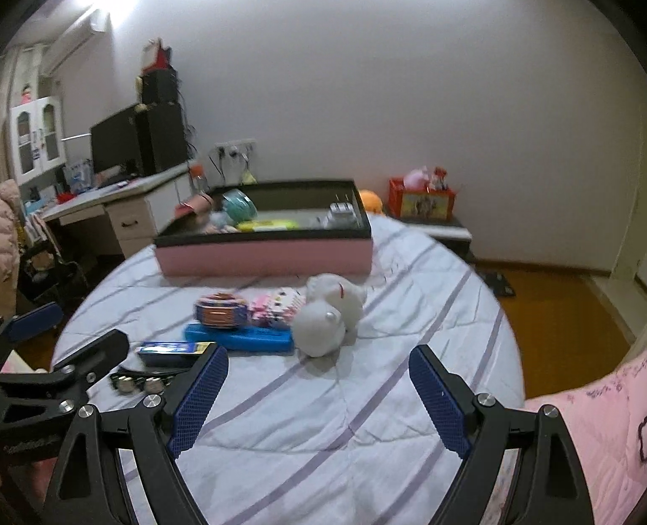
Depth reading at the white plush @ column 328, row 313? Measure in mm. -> Approximately 189 millimeters.
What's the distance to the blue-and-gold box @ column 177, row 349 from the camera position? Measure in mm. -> Approximately 182 millimeters.
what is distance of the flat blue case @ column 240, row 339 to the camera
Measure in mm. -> Approximately 202 millimeters.
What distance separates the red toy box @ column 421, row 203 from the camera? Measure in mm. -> Approximately 1193 millimeters.
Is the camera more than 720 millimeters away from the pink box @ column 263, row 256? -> No.
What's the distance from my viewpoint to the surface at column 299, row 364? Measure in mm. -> Approximately 194 millimeters.
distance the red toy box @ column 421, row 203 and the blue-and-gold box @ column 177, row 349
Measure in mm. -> Approximately 1232 millimeters.
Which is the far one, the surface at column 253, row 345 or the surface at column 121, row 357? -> The surface at column 253, row 345.
